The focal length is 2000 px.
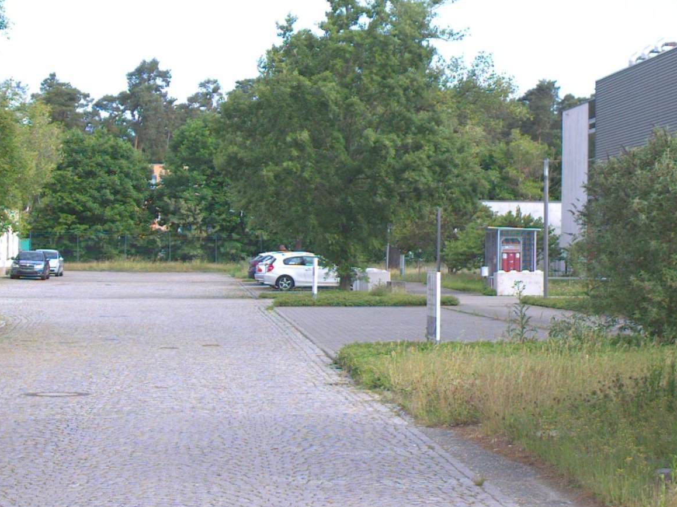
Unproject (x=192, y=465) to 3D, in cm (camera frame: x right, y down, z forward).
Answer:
(-110, 159, 1505)

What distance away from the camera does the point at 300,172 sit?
64.3 metres

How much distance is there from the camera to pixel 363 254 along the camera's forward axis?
2615 inches

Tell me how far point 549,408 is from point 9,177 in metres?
23.5

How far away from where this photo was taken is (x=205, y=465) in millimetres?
15051

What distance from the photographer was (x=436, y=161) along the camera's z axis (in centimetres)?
6439

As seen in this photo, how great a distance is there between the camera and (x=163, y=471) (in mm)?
14619

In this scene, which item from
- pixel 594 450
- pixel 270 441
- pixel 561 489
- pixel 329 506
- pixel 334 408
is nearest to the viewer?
pixel 329 506

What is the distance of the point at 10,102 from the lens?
37.3 m

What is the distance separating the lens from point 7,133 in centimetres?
3758

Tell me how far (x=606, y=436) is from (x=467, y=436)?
211 cm

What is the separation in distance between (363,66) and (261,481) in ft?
178

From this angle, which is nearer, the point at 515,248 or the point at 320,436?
the point at 320,436

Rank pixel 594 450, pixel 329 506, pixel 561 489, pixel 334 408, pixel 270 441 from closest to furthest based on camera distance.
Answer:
pixel 329 506 < pixel 561 489 < pixel 594 450 < pixel 270 441 < pixel 334 408

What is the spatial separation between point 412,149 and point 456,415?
45953 millimetres

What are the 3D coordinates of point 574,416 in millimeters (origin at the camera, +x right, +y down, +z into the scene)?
(1932, 1328, 16508)

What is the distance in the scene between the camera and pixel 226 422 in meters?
19.1

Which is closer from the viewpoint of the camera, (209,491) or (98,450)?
(209,491)

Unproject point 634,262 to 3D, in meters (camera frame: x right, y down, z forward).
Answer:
(4.19, 0.14, 28.59)

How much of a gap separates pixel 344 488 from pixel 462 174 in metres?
53.1

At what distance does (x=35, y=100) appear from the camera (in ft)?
124

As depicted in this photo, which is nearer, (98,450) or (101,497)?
(101,497)

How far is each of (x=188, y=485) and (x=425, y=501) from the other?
1865mm
